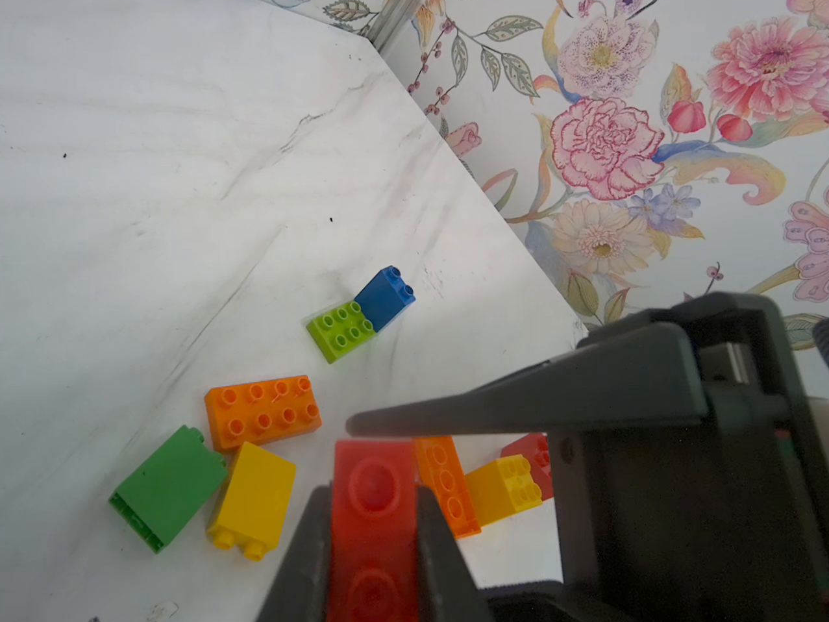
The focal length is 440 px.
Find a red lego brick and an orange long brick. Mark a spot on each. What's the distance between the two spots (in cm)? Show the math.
Red lego brick: at (374, 534), depth ~ 7.6 cm
Orange long brick: at (263, 410), depth ~ 24.8 cm
Offset across the image ~ 7.1 cm
Depth offset = 24.8 - 7.6 = 17.2 cm
Distance = sqrt(offset across the image**2 + depth offset**2) = sqrt(7.1**2 + 17.2**2) = 18.6 cm
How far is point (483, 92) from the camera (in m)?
0.738
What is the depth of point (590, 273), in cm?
67.6
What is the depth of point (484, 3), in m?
0.717
